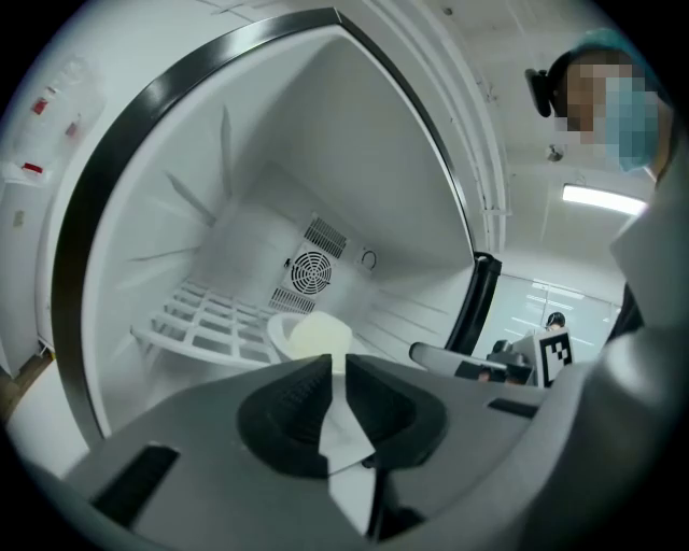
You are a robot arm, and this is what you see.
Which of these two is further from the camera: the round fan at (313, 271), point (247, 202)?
the round fan at (313, 271)
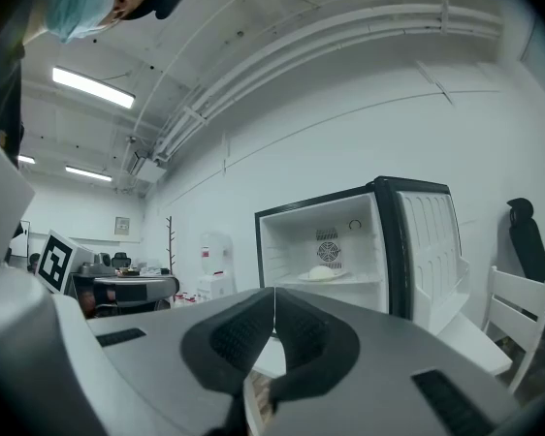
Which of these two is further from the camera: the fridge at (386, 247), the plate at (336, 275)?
the plate
